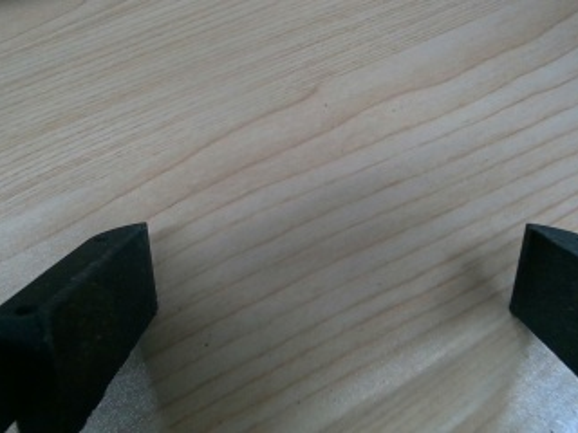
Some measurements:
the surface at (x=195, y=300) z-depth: 11.3 centimeters
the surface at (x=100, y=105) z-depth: 14.6 centimeters
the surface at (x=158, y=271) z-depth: 11.8 centimeters
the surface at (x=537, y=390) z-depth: 10.2 centimeters
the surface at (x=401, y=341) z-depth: 10.8 centimeters
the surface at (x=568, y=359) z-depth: 7.7 centimeters
